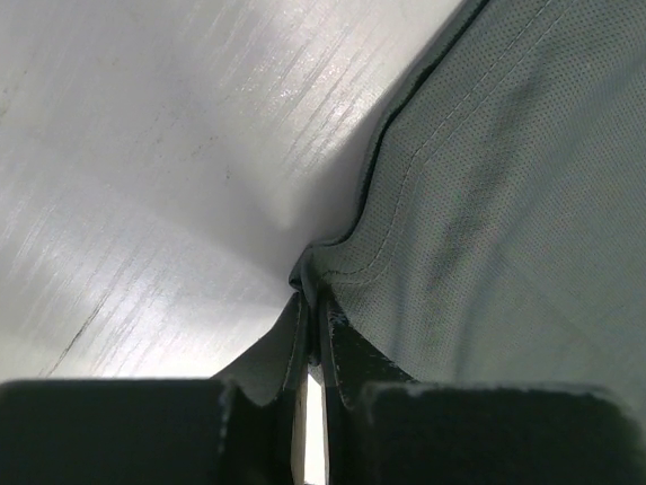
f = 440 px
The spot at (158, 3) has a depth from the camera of 9.2 cm.
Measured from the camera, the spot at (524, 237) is 16.3 cm away.
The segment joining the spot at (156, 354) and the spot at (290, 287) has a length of 5.0 cm.
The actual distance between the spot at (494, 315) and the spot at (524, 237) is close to 3.8 cm.
